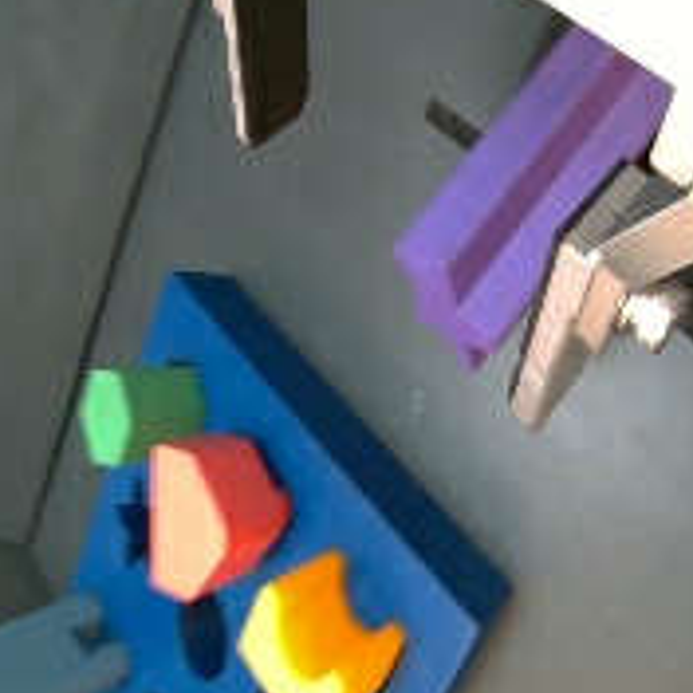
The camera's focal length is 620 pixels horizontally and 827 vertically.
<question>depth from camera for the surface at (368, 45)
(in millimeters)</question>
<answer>345 millimeters or so.</answer>
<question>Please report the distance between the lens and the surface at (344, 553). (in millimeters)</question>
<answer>Roughly 299 millimeters.</answer>
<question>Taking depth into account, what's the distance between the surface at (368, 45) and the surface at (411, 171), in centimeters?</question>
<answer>Approximately 6.1 centimeters.</answer>
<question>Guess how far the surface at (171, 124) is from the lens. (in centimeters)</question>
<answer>I'd estimate 43.2 centimeters.</answer>
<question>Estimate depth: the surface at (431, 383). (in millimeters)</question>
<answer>Somewhere near 327 millimeters.</answer>
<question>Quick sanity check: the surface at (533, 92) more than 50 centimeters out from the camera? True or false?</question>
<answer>false</answer>
